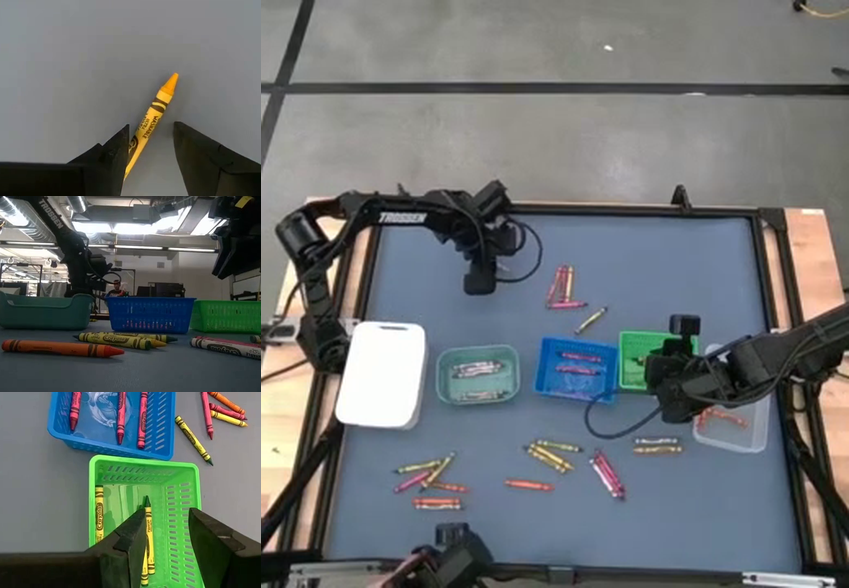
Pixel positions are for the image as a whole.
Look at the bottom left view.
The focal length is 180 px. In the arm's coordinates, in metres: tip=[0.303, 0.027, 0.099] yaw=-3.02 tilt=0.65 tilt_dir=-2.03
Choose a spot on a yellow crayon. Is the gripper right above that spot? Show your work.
Yellow crayon: at (99, 509)
Going straight down, the gripper lands at: (123, 519)
Error right in the image: about -0.031 m
Error up in the image: about 0.009 m
Image right, in the arm's axes = (cos(yaw), sin(yaw)) = (cos(-3.02), sin(-3.02)) = (-0.993, -0.121)
Image up, in the arm's axes = (-sin(yaw), cos(yaw)) = (0.121, -0.993)
Move = error right * image right + error up * image up = -0.031 * (-0.993, -0.121) + 0.009 * (0.121, -0.993) = (0.032, -0.005) m
New position = tip + move = (0.303, 0.027) + (0.032, -0.005) = (0.335, 0.022) m
Length of the move = sqrt(0.032^2 + (-0.005)^2) = 0.032 m
Lined up (within 0.02 m)? 0.032 >= 0.02, so no
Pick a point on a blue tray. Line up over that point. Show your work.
Blue tray: at (162, 425)
Going straight down, the gripper lands at: (123, 519)
Error right in the image: about 0.029 m
Error up in the image: about 0.103 m
Image right, in the arm's axes = (cos(yaw), sin(yaw)) = (cos(-3.02), sin(-3.02)) = (-0.993, -0.121)
Image up, in the arm's axes = (-sin(yaw), cos(yaw)) = (0.121, -0.993)
Move = error right * image right + error up * image up = 0.029 * (-0.993, -0.121) + 0.103 * (0.121, -0.993) = (-0.016, -0.106) m
New position = tip + move = (0.303, 0.027) + (-0.016, -0.106) = (0.287, -0.079) m
Length of the move = sqrt((-0.016)^2 + (-0.106)^2) = 0.107 m
Lined up to begin with (within 0.02 m)? 0.107 >= 0.02, so no
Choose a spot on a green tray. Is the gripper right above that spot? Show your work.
Green tray: at (181, 495)
Going straight down, the gripper lands at: (123, 519)
Error right in the image: about 0.062 m
Error up in the image: about 0.029 m
Image right, in the arm's axes = (cos(yaw), sin(yaw)) = (cos(-3.02), sin(-3.02)) = (-0.993, -0.121)
Image up, in the arm's axes = (-sin(yaw), cos(yaw)) = (0.121, -0.993)
Move = error right * image right + error up * image up = 0.062 * (-0.993, -0.121) + 0.029 * (0.121, -0.993) = (-0.058, -0.036) m
New position = tip + move = (0.303, 0.027) + (-0.058, -0.036) = (0.245, -0.009) m
Length of the move = sqrt((-0.058)^2 + (-0.036)^2) = 0.068 m
Lined up (within 0.02 m)? 0.068 >= 0.02, so no
